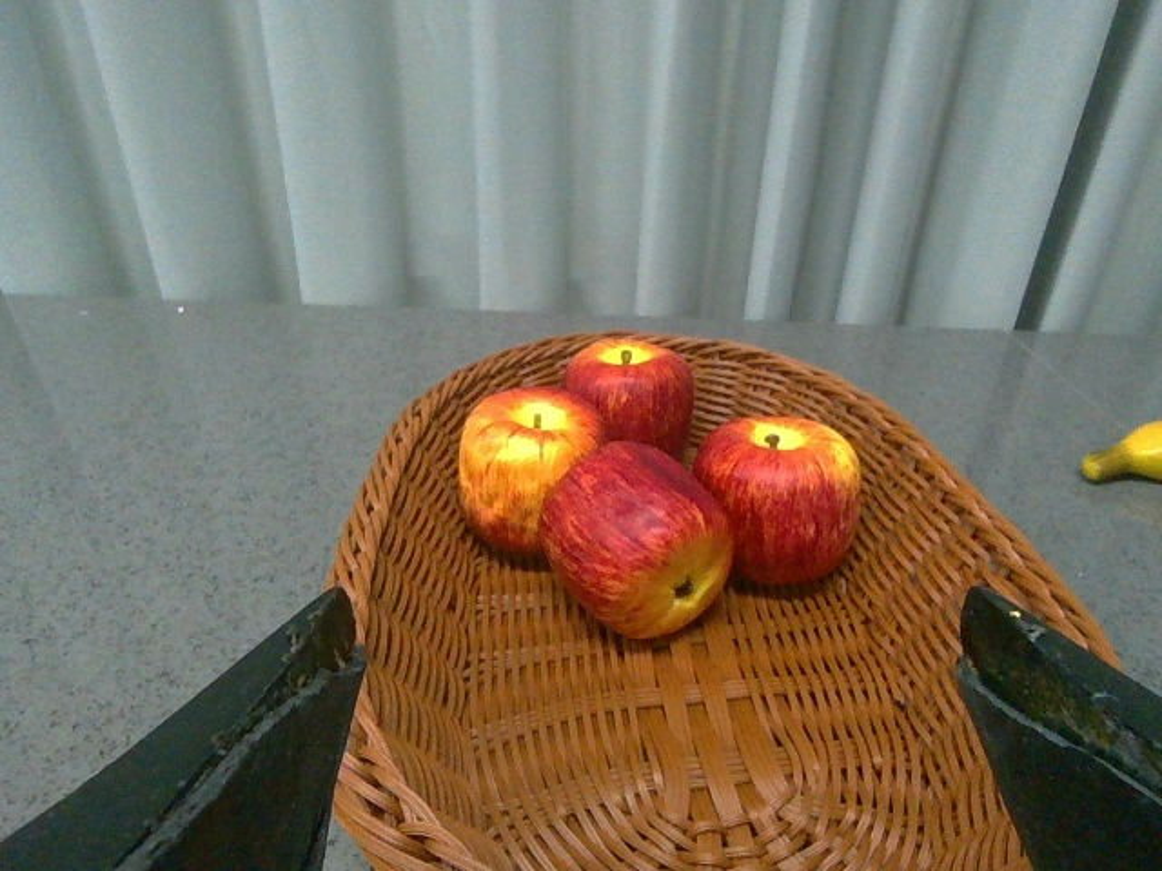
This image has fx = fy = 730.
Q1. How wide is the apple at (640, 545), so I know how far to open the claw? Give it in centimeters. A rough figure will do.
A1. Looks like 7cm.

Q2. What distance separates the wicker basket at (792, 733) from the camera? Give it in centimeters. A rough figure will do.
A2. 25cm or so.

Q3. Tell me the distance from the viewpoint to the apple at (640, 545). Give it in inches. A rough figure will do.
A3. Maybe 10in.

